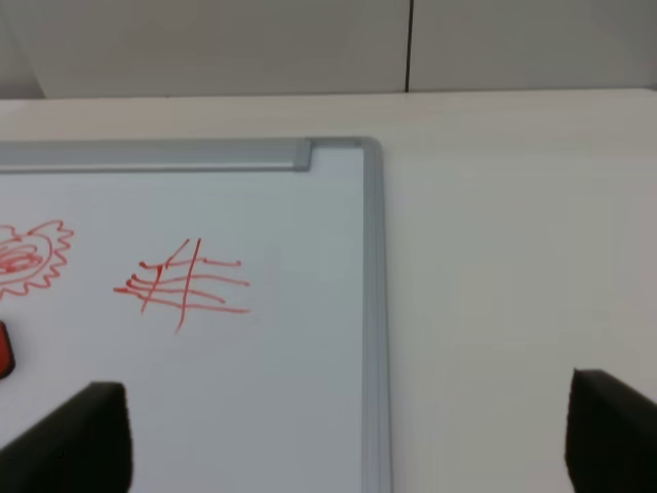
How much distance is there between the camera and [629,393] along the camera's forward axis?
0.353 feet

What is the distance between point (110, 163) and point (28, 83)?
21.0cm

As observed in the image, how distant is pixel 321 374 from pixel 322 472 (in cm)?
7.0

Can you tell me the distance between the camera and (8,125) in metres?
0.688

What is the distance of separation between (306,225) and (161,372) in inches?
6.86

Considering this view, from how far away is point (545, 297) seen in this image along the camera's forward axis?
18.55 inches

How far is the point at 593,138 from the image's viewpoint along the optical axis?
614 millimetres

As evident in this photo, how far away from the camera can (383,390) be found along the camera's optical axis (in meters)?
0.416

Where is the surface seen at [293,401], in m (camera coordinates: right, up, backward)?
(-0.025, -0.102, -0.417)

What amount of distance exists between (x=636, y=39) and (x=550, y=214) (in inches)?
10.33

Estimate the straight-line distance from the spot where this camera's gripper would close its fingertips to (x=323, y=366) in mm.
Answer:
320

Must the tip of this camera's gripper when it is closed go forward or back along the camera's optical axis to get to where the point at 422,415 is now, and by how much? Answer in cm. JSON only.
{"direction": "forward", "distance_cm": 28.7}

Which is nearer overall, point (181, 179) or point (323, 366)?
point (323, 366)

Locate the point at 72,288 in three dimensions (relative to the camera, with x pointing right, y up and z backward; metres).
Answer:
(-0.206, -0.032, -0.502)

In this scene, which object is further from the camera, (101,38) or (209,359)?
(101,38)

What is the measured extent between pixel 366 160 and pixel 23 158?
338 millimetres

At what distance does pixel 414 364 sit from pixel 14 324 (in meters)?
0.302

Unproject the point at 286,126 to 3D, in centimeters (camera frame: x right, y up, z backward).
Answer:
(-4.6, 12.7, -66.0)

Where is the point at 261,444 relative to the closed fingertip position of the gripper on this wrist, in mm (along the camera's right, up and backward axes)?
(-47, -94, -277)

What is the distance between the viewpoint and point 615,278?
0.481 meters

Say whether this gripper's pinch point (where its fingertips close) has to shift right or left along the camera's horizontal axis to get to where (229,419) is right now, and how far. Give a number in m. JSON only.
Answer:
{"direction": "left", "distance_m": 0.069}

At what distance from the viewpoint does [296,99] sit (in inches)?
27.52

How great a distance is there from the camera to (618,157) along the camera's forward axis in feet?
1.937

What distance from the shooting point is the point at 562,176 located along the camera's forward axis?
57.4 cm
